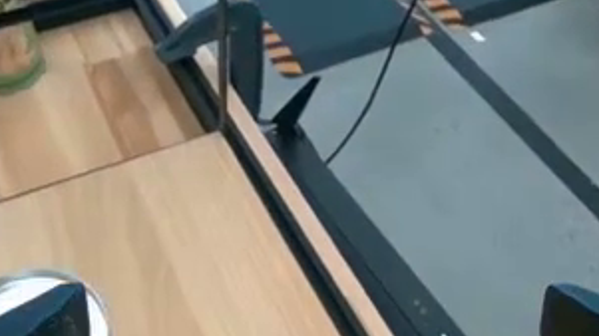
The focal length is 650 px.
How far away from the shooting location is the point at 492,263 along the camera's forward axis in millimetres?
1488

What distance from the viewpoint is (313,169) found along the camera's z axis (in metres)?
0.966

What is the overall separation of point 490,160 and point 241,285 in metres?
1.395

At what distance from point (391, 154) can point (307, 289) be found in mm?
1302

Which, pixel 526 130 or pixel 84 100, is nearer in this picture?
pixel 84 100

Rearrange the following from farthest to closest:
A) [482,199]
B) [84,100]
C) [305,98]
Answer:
[482,199] > [305,98] > [84,100]

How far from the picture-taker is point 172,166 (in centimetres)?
44.4

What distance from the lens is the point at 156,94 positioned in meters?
0.551

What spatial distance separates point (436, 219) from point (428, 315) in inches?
28.92

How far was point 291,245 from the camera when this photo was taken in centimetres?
42.4

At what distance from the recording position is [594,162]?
171.1 centimetres

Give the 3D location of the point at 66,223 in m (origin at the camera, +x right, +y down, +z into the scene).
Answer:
(-0.149, 0.036, 0.407)

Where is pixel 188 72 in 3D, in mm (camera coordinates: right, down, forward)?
(-95, -81, 554)

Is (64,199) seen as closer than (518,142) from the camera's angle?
Yes

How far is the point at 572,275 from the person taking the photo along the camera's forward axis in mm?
1483

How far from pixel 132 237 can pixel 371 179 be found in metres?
1.239

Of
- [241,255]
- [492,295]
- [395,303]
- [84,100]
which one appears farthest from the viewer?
[492,295]

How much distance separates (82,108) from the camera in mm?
535

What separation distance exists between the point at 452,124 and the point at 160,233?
1.441m

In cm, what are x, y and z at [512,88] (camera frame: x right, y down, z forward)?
(59.0, -22.0, 185.8)

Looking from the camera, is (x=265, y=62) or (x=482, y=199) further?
(x=265, y=62)

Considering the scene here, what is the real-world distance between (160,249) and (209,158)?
8.0cm

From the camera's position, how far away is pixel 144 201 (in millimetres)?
423
